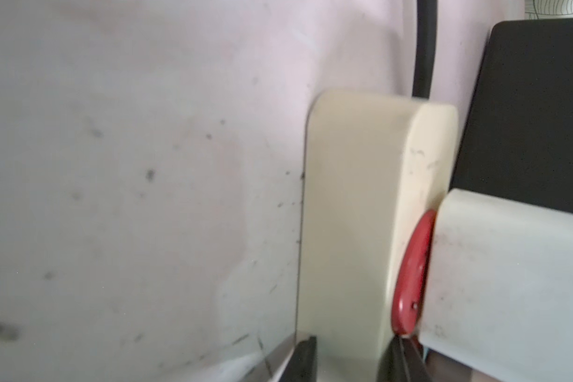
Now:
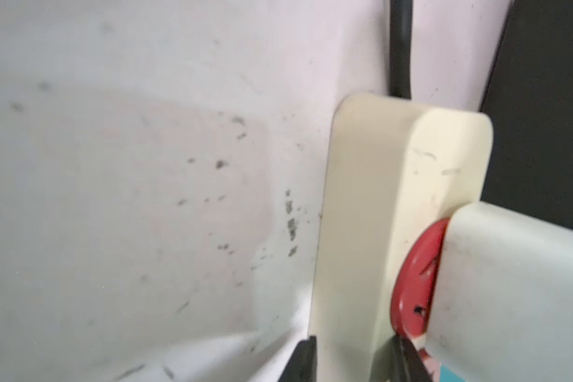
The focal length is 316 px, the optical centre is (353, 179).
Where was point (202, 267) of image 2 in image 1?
[284, 256]
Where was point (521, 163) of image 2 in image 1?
[502, 174]
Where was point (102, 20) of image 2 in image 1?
[252, 74]
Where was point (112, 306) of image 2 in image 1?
[234, 283]
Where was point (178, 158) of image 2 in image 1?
[279, 170]
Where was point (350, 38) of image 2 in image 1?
[381, 75]
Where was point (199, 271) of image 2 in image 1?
[282, 259]
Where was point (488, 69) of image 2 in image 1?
[470, 93]
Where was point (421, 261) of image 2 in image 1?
moved
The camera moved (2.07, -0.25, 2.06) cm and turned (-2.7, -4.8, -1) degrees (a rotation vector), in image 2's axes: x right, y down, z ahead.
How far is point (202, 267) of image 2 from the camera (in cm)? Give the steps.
Same point in image 1: (284, 256)
Lens distortion: small
Without the rotation = (284, 256) rotated by (2.7, 4.8, 1) degrees = (311, 238)
Parallax in x = 311 - 202 = 109 px
Pixels from centre = 311 - 353 = -42 px
Depth = (focal length · move right - pixels from centre · move ahead) / parallax = (316 · 2.07 - (-42) · 2.06) / 109 = (654.12 - (-86.52)) / 109 = 740.64 / 109 = 6.8 cm
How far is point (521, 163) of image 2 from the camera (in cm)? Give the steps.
Same point in image 1: (502, 174)
Lens distortion: small
Without the rotation = (502, 174) rotated by (2.7, 4.8, 1) degrees = (536, 161)
Parallax in x = 536 - 521 = 15 px
Pixels from centre = 536 - 353 = 183 px
Depth = (focal length · move right - pixels from centre · move ahead) / parallax = (316 · 2.07 - 183 · 2.06) / 15 = (654.12 - 376.98) / 15 = 277.14 / 15 = 18.5 cm
